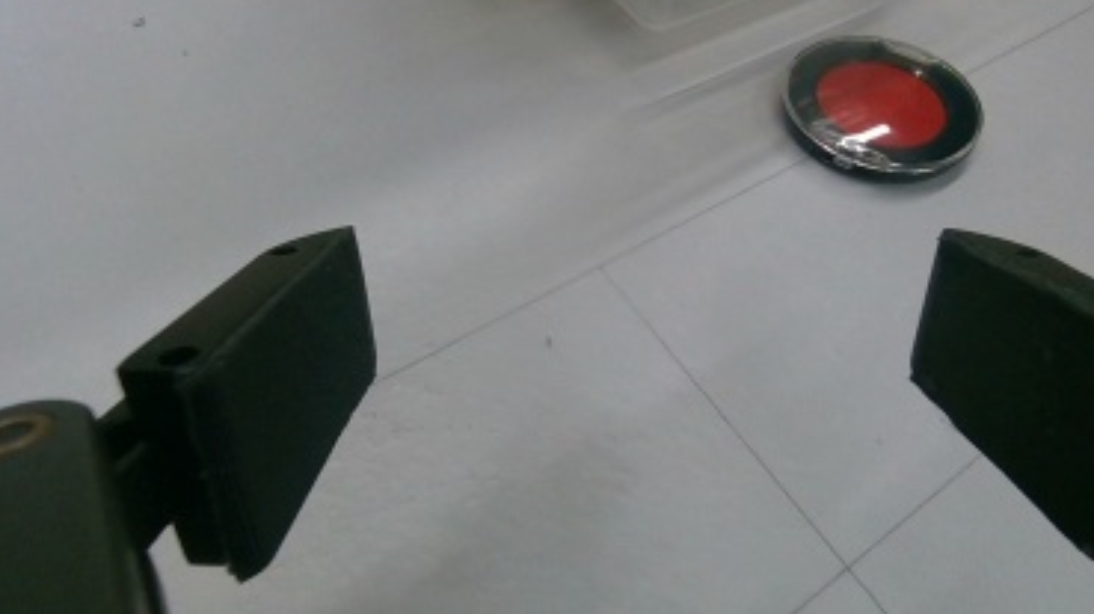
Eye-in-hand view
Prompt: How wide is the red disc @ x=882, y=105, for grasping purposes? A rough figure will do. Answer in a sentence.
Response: The red disc @ x=882, y=105 is approximately 4 centimetres in width.

